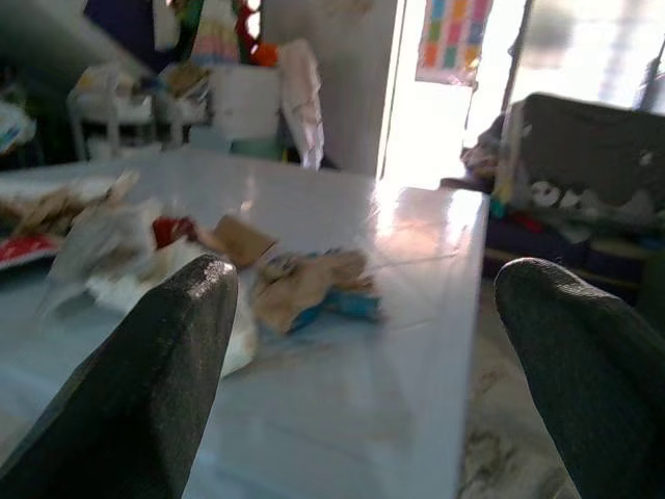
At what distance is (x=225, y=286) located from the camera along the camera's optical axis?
0.092 m

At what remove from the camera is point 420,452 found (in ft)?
0.736

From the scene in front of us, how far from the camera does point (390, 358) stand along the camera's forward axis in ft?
0.987

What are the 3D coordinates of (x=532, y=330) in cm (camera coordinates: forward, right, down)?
(8.7, 4.1, 1.8)

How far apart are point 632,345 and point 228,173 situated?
2.796ft

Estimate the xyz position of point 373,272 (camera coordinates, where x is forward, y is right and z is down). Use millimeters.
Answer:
(441, 44, 30)

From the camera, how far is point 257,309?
0.322 m

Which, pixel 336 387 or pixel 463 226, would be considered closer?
pixel 336 387

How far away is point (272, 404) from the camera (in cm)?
24.6

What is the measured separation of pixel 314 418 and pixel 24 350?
0.627ft

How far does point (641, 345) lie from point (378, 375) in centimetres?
22.9

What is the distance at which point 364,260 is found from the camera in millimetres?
376

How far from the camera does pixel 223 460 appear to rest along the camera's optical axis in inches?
8.16

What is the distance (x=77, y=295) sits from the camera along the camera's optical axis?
0.335 m

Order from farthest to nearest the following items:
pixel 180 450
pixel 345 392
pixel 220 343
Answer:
pixel 345 392, pixel 220 343, pixel 180 450

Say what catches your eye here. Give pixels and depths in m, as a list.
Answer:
- brown-and-blue wad (313,286): 0.316 m

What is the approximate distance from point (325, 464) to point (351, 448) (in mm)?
17

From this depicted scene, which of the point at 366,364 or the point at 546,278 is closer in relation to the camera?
the point at 546,278
